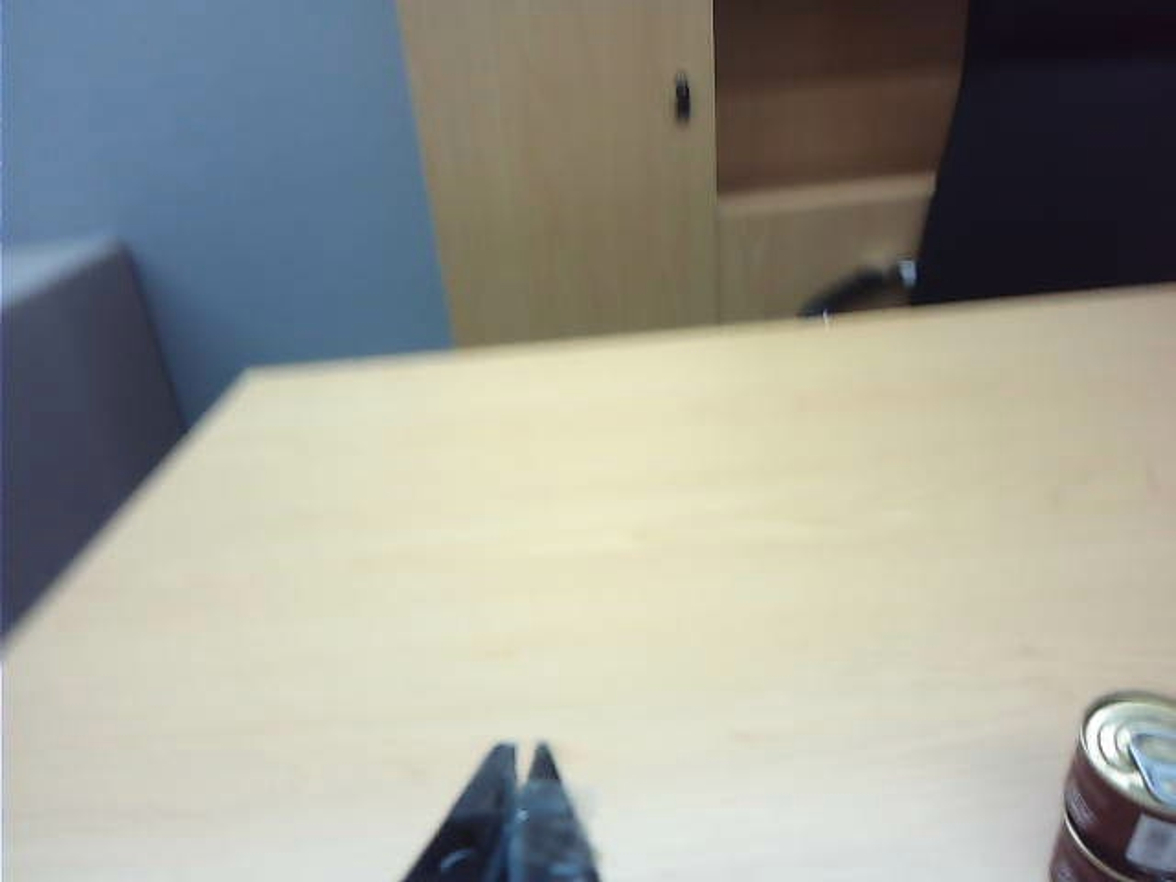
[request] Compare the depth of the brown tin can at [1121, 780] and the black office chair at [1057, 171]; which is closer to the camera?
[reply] The brown tin can.
